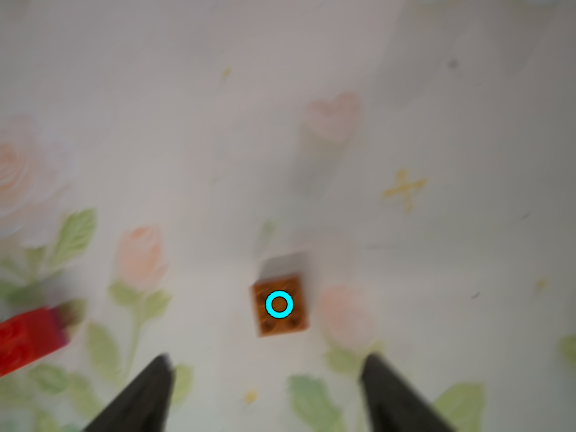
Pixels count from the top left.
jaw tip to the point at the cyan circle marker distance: 6.1 centimetres.
